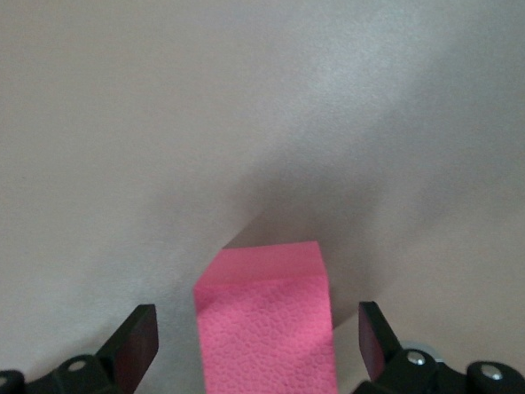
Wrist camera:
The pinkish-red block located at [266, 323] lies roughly 0.6 in from the fingertips.
